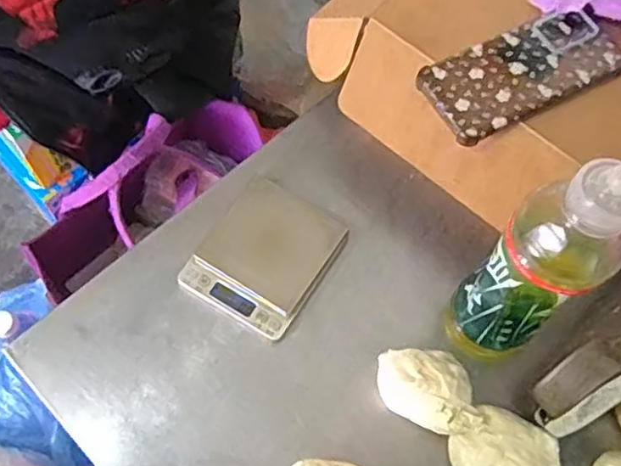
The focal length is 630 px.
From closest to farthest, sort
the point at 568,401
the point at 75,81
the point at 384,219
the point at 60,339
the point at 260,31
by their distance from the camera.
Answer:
the point at 568,401
the point at 60,339
the point at 384,219
the point at 75,81
the point at 260,31

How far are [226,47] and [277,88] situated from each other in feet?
0.707

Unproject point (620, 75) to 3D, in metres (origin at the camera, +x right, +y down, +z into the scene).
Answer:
(0.256, -0.128, 0.555)

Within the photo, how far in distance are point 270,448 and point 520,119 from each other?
337 millimetres

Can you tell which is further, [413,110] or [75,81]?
[75,81]

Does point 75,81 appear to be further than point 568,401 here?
Yes

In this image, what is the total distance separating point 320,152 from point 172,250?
17.1 centimetres

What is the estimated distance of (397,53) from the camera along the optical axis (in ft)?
1.843

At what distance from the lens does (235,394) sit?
507 mm

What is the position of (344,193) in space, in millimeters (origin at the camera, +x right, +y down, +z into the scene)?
(31, -35, 601)

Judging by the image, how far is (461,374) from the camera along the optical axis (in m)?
0.492

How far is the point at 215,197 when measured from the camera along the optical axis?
0.578m

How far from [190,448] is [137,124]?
0.452 m

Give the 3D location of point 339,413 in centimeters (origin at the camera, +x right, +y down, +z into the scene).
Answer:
(2.3, 15.0, 51.4)

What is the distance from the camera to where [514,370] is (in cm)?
52.7

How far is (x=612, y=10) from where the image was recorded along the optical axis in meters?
0.562

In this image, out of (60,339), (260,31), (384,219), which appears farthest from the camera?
(260,31)

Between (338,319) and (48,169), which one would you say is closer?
(338,319)

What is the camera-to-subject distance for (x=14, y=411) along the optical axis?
0.873m

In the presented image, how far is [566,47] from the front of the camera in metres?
0.560

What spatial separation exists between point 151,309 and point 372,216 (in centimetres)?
21.8

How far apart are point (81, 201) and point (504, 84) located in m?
0.464

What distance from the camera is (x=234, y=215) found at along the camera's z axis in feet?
1.852
